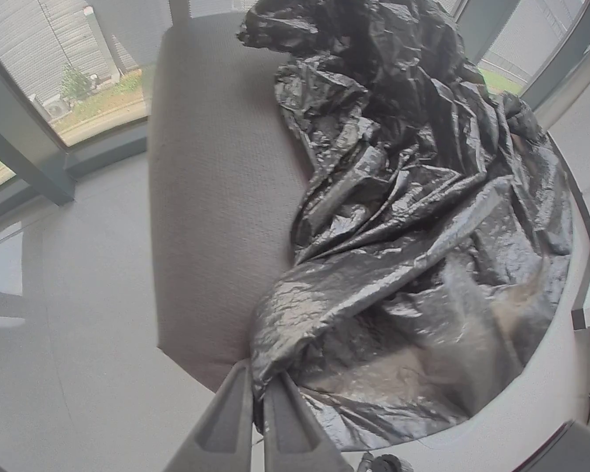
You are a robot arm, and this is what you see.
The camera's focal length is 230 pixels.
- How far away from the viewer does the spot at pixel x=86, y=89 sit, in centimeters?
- 37.0cm
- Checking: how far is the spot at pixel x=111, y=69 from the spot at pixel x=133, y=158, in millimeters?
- 274mm
